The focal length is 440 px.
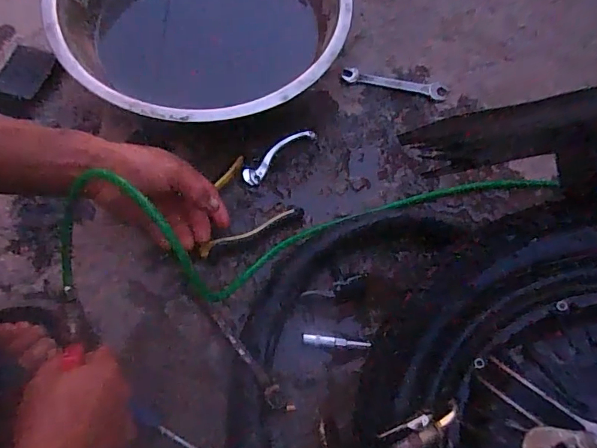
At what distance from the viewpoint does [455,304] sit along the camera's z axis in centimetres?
49.9

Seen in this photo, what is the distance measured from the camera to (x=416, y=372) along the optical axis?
478 millimetres

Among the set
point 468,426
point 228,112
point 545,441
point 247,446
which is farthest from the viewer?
point 228,112

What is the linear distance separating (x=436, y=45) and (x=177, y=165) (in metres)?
0.462

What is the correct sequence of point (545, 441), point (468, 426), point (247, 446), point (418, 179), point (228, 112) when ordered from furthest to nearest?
point (418, 179) → point (228, 112) → point (247, 446) → point (468, 426) → point (545, 441)

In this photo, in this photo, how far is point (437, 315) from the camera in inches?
19.67

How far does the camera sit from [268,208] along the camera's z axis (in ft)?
1.894

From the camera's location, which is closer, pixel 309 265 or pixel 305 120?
pixel 309 265

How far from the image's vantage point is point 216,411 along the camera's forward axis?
18.32 inches

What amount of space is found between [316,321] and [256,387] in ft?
0.326

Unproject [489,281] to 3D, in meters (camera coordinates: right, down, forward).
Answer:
(0.216, 0.065, 0.500)

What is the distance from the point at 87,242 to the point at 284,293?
247 mm

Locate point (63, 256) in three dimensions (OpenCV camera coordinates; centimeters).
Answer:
(-28.2, 3.8, 53.1)

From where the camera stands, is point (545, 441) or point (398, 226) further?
point (398, 226)

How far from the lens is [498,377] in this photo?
30.9 centimetres

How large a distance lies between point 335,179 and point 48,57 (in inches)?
16.94

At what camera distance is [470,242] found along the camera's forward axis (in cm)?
51.9

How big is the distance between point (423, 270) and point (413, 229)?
0.051 meters

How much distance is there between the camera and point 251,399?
464mm

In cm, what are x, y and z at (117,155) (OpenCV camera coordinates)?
(-17.5, -6.7, 42.9)

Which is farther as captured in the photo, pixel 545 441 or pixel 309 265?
pixel 309 265

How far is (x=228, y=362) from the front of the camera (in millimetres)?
484

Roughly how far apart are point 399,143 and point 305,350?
0.306m
